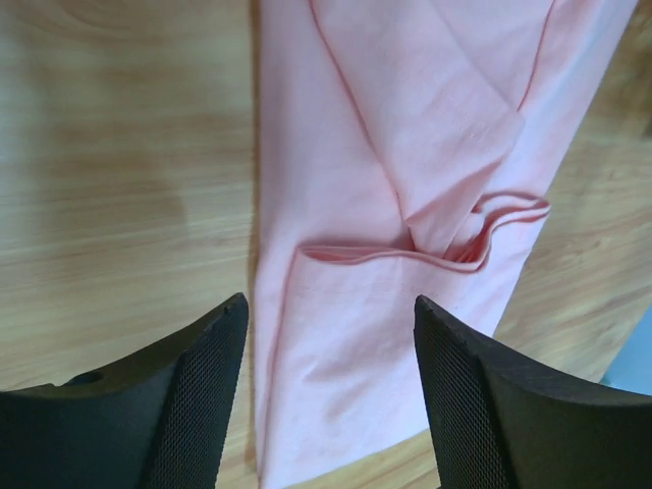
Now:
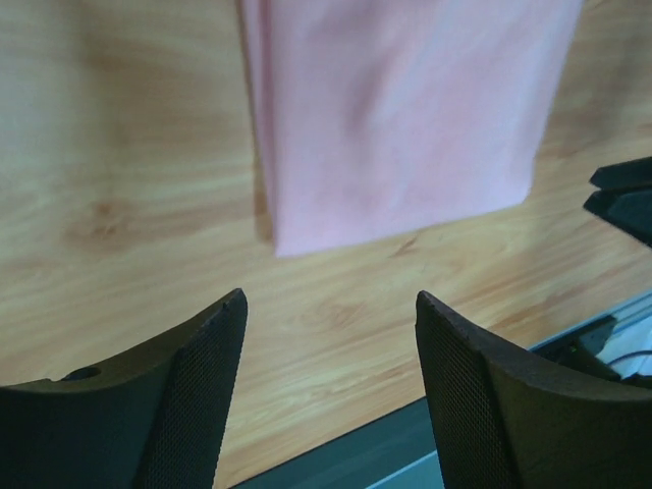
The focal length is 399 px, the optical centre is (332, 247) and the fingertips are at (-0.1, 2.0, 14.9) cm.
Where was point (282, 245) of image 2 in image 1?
[267, 482]
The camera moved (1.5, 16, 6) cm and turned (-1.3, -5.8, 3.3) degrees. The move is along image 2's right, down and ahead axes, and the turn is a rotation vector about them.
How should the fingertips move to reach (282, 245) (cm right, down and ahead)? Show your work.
Match in image 1: (267, 482)
Lens distortion: small
With the camera's turn undone = (267, 482) rotated by (1.3, 5.8, -3.3) degrees = (321, 470)
Shift in y = 470 - 245 = 225 px
Pixels from centre = 470 - 247 = 223 px
Depth = (focal length × move down - pixels from centre × move ahead) / shift = (399 × 16 - 223 × 6) / 225 = (6384 - 1338) / 225 = 5046 / 225 = 22.4 cm
Right of the camera = (x - centre x) × depth / focal length = (282 - 332) × 22.4 / 399 = -2.8 cm
Down from the camera = (y - centre y) × depth / focal length = (245 - 247) × 22.4 / 399 = -0.1 cm
From the fingertips = (right, down, depth) - fingertips = (-2.8, -0.1, 22.4) - (-0.1, 2.0, 14.9) = (-2.7, -2.1, 7.5) cm
Between the fingers? no
